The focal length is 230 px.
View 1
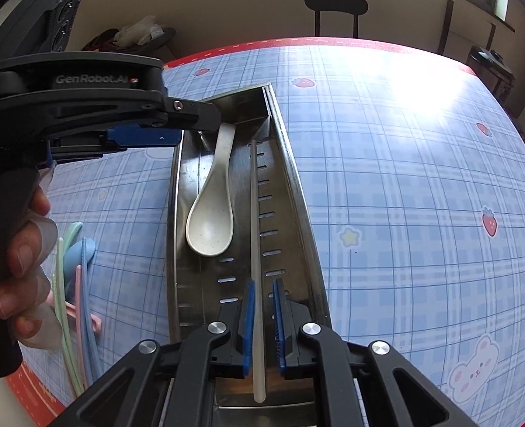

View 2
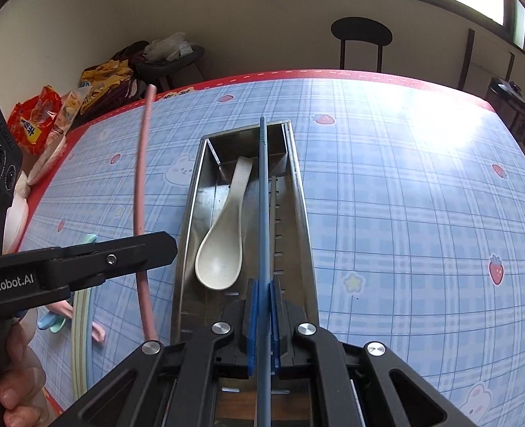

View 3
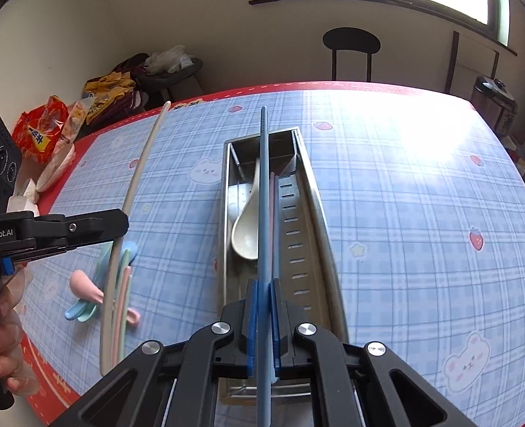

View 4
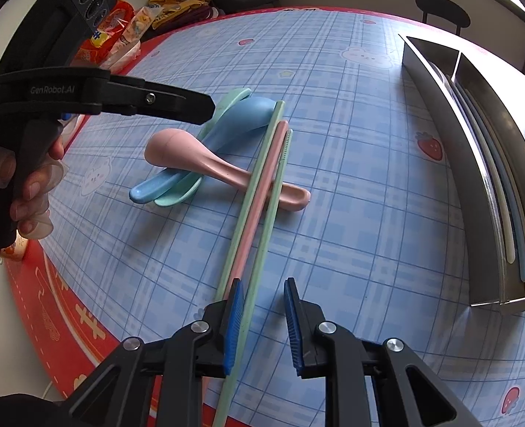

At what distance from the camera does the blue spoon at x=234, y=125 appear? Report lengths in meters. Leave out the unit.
0.170
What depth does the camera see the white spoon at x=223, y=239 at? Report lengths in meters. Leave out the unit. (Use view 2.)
0.191
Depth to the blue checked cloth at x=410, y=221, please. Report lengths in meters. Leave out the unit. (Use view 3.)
0.214
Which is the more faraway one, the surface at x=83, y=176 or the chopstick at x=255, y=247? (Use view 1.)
surface at x=83, y=176
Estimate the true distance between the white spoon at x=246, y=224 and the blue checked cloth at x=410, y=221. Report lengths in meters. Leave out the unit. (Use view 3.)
0.183
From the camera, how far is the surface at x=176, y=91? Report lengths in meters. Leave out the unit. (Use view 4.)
0.104
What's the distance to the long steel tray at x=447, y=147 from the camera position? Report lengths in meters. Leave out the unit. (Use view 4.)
0.132
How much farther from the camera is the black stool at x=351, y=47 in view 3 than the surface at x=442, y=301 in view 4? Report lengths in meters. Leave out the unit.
0.622
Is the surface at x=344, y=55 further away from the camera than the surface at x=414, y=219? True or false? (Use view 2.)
true
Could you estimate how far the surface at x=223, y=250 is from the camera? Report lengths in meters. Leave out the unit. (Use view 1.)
0.165
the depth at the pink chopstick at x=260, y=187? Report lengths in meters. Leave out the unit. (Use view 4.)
0.147
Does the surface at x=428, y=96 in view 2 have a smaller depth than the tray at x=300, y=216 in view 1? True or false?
false
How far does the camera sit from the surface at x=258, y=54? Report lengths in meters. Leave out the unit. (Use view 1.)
0.320
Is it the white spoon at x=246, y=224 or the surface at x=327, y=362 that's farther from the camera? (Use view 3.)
white spoon at x=246, y=224
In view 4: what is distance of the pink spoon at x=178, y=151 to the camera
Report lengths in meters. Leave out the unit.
0.155
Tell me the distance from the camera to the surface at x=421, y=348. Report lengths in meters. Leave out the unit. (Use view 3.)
0.141
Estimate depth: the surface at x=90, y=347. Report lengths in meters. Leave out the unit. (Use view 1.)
0.153
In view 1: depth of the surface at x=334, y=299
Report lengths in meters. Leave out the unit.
0.149
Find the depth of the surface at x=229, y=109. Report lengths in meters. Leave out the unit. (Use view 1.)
0.221
